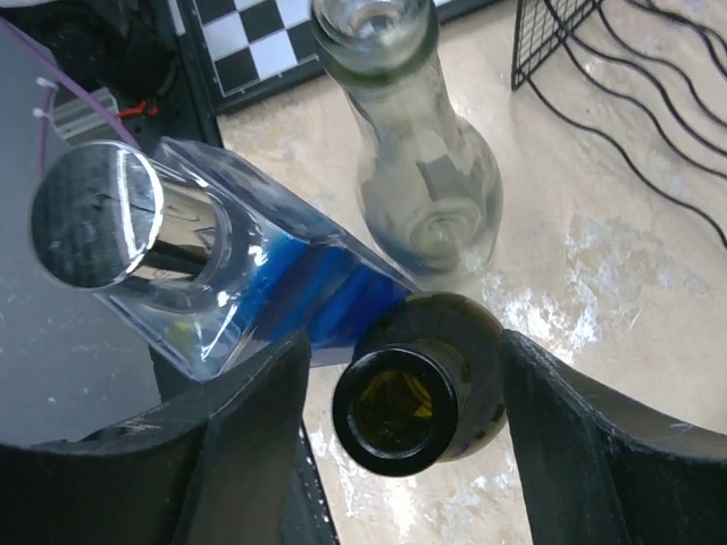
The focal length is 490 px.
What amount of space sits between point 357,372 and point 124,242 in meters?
0.058

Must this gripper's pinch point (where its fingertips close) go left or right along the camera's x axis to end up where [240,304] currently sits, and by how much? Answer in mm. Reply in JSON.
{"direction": "left", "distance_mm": 43}

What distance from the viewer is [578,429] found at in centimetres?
7.8

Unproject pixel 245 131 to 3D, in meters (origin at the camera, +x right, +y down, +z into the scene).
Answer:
(-0.105, -0.128, 0.458)

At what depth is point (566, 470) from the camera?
84 millimetres

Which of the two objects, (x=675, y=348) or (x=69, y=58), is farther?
(x=69, y=58)

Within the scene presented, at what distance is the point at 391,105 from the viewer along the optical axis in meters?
0.138

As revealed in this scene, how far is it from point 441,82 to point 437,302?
0.092 m

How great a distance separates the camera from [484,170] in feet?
0.782

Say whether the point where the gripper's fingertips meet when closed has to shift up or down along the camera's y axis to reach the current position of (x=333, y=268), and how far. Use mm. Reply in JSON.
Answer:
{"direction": "up", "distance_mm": 29}

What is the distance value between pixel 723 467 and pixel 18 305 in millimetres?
558

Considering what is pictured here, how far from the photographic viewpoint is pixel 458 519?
37.6 cm

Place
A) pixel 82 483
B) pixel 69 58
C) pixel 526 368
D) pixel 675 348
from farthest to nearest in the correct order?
pixel 69 58
pixel 675 348
pixel 526 368
pixel 82 483

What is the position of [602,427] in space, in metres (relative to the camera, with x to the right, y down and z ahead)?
(0.037, 0.024, 0.073)

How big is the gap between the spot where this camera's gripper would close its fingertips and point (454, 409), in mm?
34

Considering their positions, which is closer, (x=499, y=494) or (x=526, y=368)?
(x=526, y=368)

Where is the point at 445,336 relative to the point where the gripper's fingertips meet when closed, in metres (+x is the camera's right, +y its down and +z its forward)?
(0.021, -0.003, 0.045)

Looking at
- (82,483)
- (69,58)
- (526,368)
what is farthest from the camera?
(69,58)

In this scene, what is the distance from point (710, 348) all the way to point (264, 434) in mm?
376

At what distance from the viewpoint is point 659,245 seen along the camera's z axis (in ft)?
1.202

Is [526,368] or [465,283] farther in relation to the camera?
[465,283]

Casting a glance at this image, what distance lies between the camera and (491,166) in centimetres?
24.9

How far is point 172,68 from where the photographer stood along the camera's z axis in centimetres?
45.9

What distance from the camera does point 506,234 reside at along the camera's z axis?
0.395 m

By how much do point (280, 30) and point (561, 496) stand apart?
1.468 feet

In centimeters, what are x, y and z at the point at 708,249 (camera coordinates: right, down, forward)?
(26.7, -1.8, 35.8)

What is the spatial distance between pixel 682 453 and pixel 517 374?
67 mm
